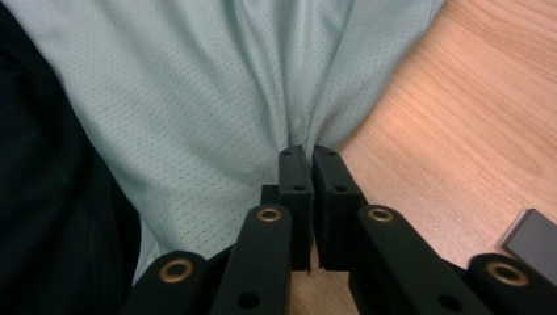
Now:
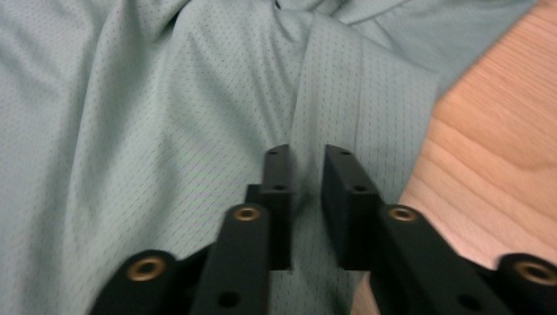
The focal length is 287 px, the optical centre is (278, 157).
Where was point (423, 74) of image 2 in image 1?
out of view
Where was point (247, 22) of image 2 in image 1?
out of view
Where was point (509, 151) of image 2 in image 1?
out of view
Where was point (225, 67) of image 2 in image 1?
out of view
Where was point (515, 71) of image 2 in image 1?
out of view
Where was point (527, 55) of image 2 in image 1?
out of view
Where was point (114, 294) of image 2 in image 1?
on the gripper
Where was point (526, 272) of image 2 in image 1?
on the gripper
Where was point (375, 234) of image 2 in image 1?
on the gripper
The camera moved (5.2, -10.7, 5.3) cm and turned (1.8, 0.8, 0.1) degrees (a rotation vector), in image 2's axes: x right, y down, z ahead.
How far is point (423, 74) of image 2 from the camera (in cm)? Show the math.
Match in image 1: out of view, so can't triangulate
Depth ≈ 12.5 cm
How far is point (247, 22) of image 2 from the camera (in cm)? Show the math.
Match in image 1: out of view, so can't triangulate
Depth ≈ 16.0 cm
